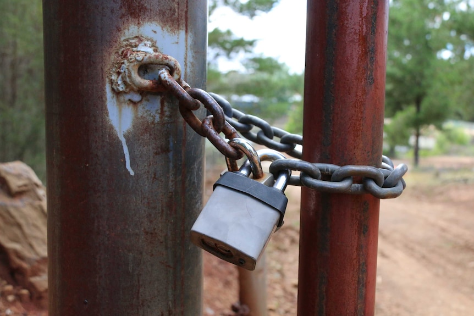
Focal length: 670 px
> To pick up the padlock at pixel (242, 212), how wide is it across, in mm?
61
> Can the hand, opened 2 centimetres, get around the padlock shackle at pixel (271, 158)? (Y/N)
N
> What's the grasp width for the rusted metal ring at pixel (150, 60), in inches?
1.3
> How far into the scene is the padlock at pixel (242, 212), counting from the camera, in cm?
55.3
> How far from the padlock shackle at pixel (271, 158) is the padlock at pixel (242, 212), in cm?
8.8
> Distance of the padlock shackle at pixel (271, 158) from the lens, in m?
0.624
